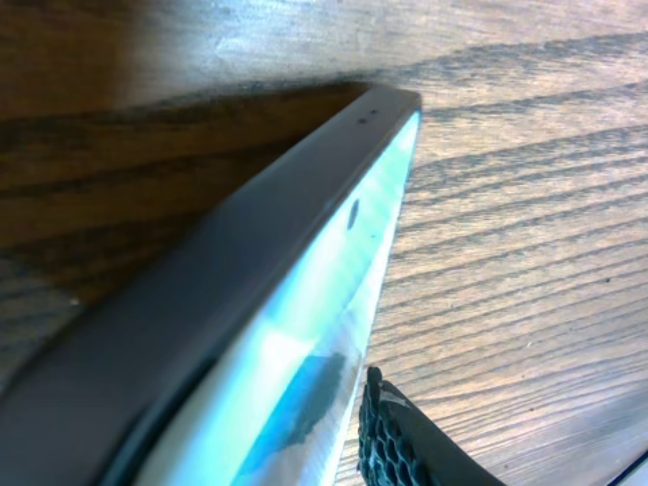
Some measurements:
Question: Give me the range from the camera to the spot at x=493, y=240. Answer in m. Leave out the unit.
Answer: 0.111

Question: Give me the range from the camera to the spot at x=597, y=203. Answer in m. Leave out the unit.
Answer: 0.122

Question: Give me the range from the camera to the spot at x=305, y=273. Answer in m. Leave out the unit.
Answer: 0.064

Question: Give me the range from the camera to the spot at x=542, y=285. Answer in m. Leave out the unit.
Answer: 0.133

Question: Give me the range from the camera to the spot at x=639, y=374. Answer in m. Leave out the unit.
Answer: 0.223

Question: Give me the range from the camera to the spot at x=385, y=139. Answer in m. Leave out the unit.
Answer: 0.069

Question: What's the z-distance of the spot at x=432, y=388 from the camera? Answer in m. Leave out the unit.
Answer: 0.140

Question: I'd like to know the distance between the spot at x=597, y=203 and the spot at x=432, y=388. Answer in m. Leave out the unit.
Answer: 0.070

